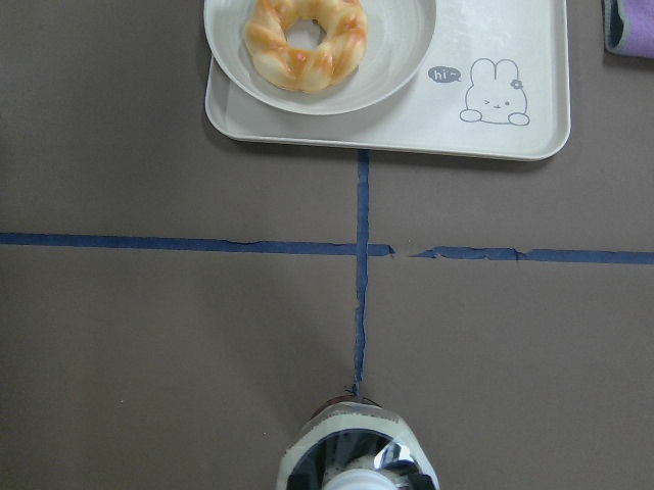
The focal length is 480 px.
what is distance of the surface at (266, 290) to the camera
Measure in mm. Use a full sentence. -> Looking through the camera, the surface at (266, 290) is about 383 millimeters away.
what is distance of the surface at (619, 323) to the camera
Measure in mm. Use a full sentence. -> Looking through the camera, the surface at (619, 323) is about 377 millimeters away.
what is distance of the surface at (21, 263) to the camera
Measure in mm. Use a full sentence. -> Looking through the camera, the surface at (21, 263) is about 388 millimeters away.
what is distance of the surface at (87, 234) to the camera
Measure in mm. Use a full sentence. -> Looking through the camera, the surface at (87, 234) is about 393 millimeters away.
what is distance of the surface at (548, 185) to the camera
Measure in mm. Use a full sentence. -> Looking through the camera, the surface at (548, 185) is about 400 millimeters away.
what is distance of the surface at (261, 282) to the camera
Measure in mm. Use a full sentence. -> Looking through the camera, the surface at (261, 282) is about 384 millimeters away.
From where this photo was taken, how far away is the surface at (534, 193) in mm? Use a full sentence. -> The z-distance from the camera to the surface at (534, 193) is 399 millimeters.
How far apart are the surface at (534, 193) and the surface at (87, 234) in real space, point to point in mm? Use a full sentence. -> Measured point to point, the surface at (534, 193) and the surface at (87, 234) are 374 millimeters apart.
